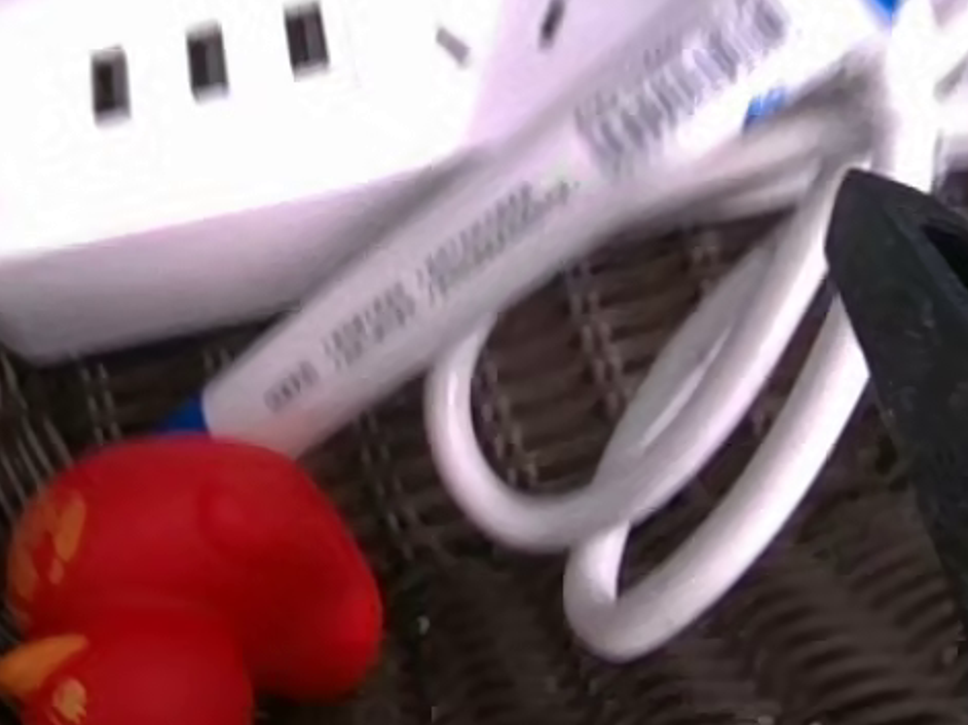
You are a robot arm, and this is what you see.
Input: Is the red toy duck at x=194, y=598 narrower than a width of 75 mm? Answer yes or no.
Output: Yes
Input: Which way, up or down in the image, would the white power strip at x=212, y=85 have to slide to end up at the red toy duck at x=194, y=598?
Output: Down
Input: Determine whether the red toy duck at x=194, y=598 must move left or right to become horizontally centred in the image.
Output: Right
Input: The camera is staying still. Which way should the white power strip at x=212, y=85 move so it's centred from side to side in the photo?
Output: Right
